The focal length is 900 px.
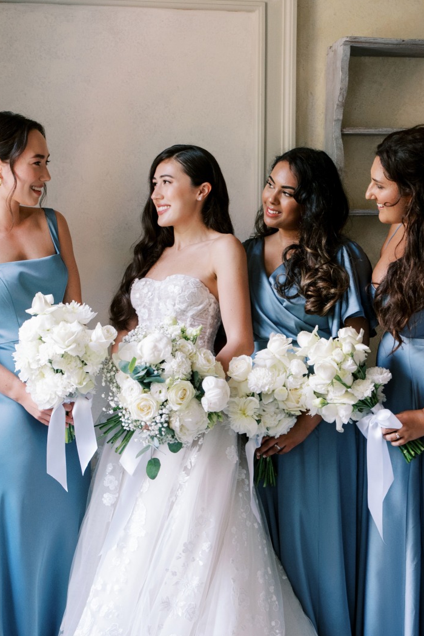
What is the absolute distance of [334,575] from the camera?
299 cm

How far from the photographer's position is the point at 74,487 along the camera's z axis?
9.97ft

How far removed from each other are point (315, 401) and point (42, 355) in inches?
32.7

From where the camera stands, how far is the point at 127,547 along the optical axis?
2749 mm

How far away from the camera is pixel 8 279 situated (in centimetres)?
299

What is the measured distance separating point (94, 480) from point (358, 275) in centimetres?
114

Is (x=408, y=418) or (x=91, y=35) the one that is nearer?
(x=408, y=418)

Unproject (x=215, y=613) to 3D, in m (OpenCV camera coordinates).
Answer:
(0.01, 0.89, 2.69)

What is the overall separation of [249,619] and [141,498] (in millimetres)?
498

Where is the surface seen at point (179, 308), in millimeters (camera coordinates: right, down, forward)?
(-108, -33, 3025)

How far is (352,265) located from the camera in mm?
3123

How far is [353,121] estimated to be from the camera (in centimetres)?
373

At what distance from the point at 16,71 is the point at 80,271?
0.80 meters

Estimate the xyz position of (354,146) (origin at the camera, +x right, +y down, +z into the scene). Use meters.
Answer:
(0.58, -0.70, 3.71)

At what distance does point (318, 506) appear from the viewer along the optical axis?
9.91ft

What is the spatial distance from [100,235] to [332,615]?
1.69 metres

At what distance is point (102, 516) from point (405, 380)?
3.60 ft

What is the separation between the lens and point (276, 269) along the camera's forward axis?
3172mm

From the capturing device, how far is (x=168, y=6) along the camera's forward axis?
141 inches

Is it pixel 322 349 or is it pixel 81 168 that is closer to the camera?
pixel 322 349

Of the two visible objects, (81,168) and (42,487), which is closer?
(42,487)
